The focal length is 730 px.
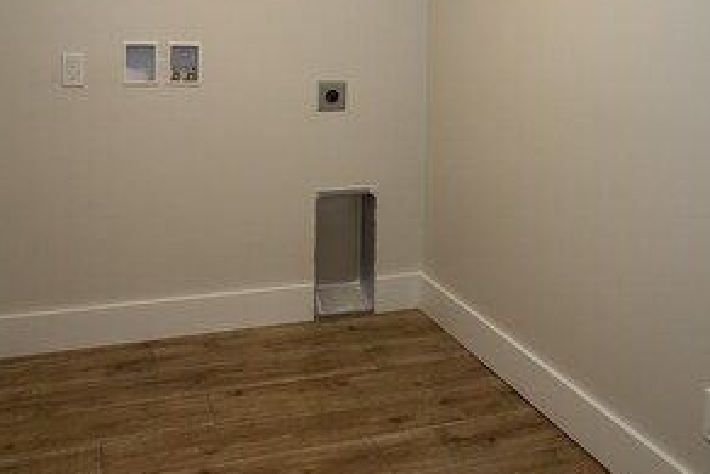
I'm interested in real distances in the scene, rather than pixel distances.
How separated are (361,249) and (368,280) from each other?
150mm

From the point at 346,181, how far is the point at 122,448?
4.67ft

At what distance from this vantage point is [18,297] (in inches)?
115

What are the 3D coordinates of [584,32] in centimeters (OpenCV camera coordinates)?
(72, -64, 220)

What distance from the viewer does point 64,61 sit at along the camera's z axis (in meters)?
2.76

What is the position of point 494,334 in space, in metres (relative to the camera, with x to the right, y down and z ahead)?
(0.54, 0.36, 2.88)

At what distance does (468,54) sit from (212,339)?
158 centimetres

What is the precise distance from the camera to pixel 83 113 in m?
2.83

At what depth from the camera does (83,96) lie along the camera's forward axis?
111 inches

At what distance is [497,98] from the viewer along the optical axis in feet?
8.94

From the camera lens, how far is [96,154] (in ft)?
9.47

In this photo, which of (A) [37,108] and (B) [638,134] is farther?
(A) [37,108]

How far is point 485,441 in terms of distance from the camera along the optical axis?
242 centimetres

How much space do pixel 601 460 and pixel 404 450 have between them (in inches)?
23.4

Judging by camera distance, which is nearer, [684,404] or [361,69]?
[684,404]

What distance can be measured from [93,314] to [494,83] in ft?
5.99

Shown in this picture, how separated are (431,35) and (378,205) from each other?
0.81 metres

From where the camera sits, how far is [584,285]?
2.34 metres

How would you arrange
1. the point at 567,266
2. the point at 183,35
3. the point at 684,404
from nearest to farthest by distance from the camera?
1. the point at 684,404
2. the point at 567,266
3. the point at 183,35

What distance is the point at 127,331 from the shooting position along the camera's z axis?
309 cm

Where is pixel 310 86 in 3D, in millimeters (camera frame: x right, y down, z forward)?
(-192, -658, 3110)

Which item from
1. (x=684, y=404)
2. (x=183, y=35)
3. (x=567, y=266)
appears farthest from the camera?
(x=183, y=35)

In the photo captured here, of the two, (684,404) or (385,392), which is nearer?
(684,404)
